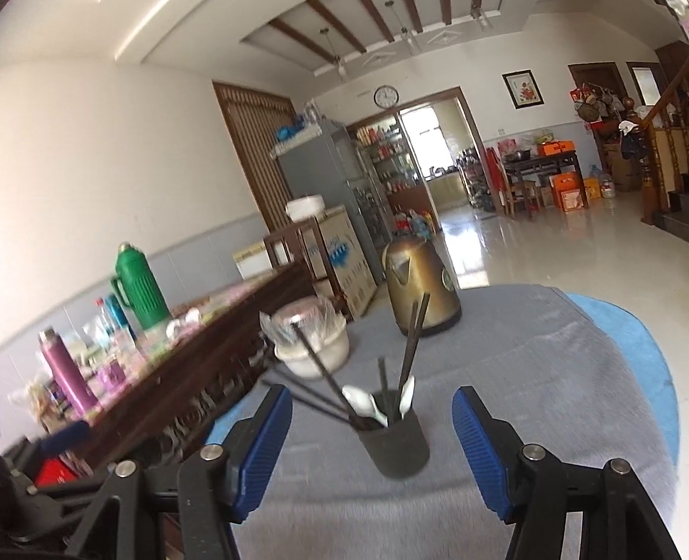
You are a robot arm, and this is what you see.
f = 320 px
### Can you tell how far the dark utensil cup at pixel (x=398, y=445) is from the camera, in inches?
13.0 in.

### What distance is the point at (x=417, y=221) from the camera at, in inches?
170.7 in.

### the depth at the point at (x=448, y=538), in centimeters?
23.8 cm.

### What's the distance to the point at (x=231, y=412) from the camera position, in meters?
0.673 m.

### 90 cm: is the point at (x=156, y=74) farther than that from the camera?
Yep.

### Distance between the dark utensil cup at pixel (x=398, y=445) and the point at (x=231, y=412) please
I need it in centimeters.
49.4 cm.

